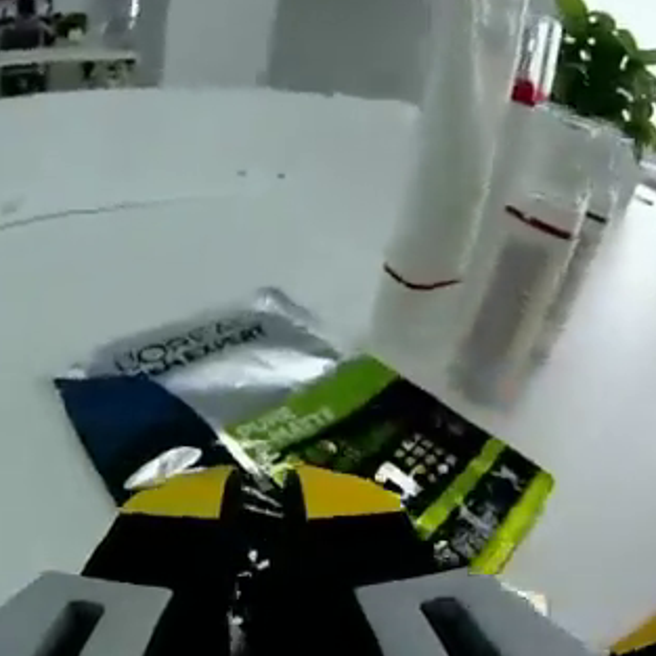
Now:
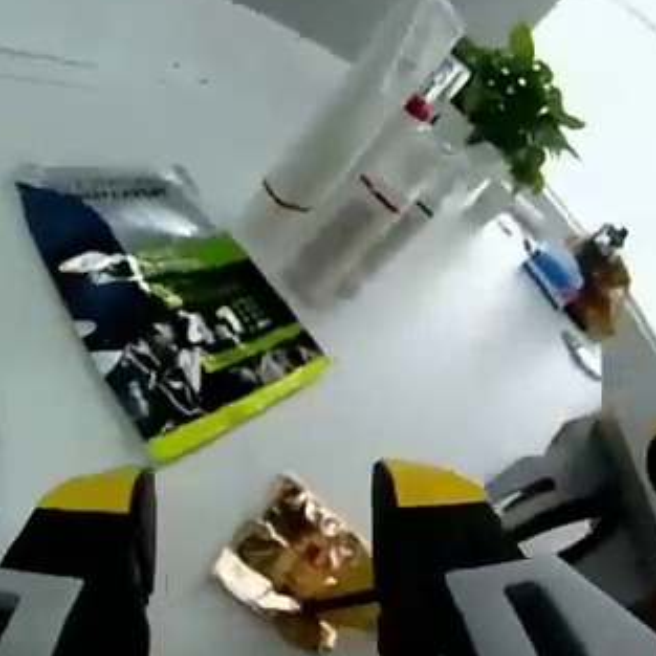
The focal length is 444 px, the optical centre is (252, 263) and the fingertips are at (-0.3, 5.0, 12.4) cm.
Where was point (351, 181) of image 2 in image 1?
[493, 220]
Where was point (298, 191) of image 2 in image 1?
[433, 262]
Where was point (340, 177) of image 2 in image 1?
[476, 221]
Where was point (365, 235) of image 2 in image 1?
[544, 283]
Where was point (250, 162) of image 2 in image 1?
[361, 248]
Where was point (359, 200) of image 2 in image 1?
[516, 240]
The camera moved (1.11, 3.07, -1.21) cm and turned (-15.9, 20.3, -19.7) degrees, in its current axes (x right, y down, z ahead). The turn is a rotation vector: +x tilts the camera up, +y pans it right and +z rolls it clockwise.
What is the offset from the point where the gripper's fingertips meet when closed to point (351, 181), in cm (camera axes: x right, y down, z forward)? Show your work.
Same point in image 1: (493, 220)
Lens distortion: too large to triangulate
Estimated depth ≈ 24.0 cm
Right of the camera ≈ 5.5 cm
Down from the camera ≈ -4.6 cm
From the fingertips = (right, down, depth) - fingertips = (5.5, -4.6, 24.0) - (-0.3, 5.0, 12.4) = (5.8, -9.6, 11.6) cm
Would the fingertips close on that exact spot? no
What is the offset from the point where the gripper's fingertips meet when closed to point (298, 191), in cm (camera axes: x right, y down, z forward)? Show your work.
Same point in image 1: (433, 262)
Lens distortion: too large to triangulate
Estimated depth ≈ 26.5 cm
Right of the camera = (x - centre x) × depth / focal length = (298 - 252) × 26.5 / 444 = 2.7 cm
Down from the camera = (y - centre y) × depth / focal length = (191 - 263) × 26.5 / 444 = -4.3 cm
From the fingertips = (right, down, depth) - fingertips = (2.7, -4.3, 26.5) - (-0.3, 5.0, 12.4) = (3.0, -9.3, 14.1) cm
Would the fingertips close on that exact spot? no
